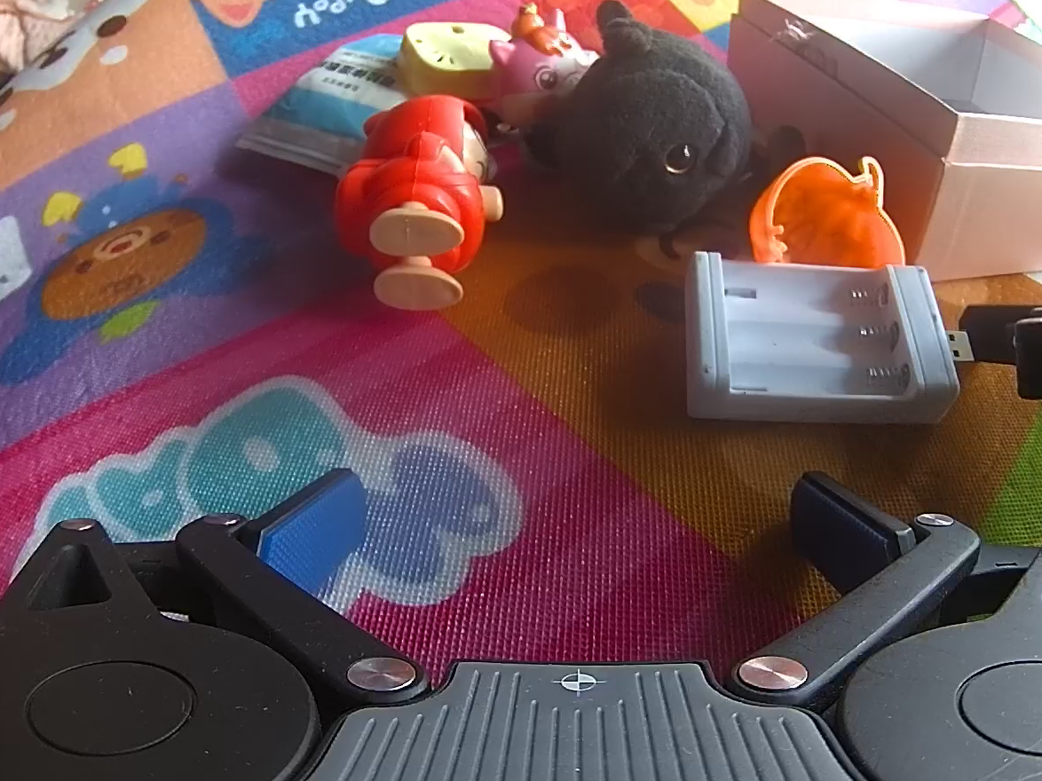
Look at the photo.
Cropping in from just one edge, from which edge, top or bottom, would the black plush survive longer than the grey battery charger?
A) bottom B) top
A
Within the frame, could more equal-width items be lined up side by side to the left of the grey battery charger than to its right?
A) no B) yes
B
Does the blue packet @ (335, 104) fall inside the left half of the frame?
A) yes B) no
A
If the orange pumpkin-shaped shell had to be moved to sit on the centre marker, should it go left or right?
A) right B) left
B
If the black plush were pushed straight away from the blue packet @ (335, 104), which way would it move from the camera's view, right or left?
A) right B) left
A
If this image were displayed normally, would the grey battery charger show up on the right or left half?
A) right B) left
A
